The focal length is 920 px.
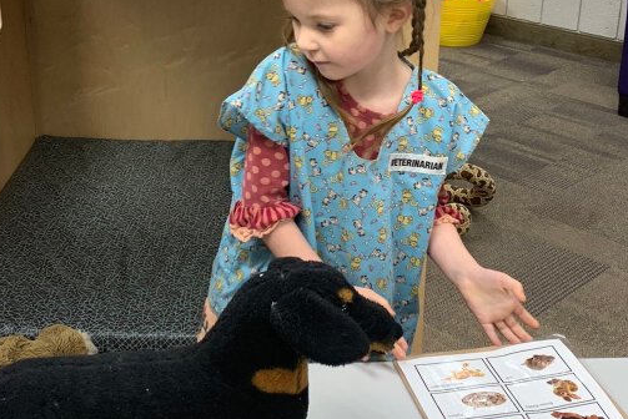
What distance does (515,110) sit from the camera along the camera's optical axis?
3550mm

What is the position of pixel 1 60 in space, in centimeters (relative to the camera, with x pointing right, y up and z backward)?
(-84, 40, -245)

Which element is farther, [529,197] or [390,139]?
[529,197]

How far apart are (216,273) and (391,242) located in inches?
10.3

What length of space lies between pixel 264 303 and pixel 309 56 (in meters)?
0.37

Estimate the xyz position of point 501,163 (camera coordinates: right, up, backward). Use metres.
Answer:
(0.62, 0.15, -3.06)

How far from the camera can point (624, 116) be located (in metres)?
3.51

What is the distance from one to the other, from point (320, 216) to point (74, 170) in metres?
1.57

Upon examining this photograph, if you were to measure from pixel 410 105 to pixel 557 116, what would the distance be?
248 cm

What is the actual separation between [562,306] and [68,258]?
1191 mm

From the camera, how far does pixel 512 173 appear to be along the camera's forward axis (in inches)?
118

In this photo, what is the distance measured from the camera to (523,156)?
10.3 ft

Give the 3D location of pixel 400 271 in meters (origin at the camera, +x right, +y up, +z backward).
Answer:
(0.12, -0.08, -1.25)

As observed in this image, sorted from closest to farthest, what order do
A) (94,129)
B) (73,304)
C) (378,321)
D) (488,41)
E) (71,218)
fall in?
(378,321) → (73,304) → (71,218) → (94,129) → (488,41)

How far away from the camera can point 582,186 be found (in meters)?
2.90

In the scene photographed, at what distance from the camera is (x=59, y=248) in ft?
7.19

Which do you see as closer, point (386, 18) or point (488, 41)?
point (386, 18)

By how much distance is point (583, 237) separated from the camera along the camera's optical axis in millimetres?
2573

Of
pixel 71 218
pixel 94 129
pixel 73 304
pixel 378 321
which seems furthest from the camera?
pixel 94 129

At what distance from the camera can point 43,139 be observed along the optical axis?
2764 mm

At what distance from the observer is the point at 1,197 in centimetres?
242

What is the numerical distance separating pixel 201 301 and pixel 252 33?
3.36ft
